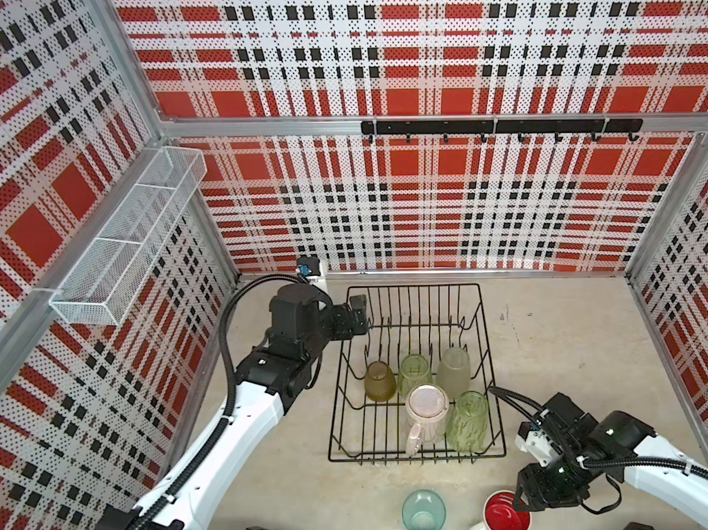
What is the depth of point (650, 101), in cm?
89.2
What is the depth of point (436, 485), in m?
0.86
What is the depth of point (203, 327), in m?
1.14
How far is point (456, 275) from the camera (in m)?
1.31
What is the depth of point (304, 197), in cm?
108.5
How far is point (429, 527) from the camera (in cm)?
80.0
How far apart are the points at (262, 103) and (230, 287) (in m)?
0.57
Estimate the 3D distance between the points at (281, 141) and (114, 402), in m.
0.64
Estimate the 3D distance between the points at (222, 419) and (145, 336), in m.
0.53
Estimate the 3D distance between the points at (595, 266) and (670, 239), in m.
0.21
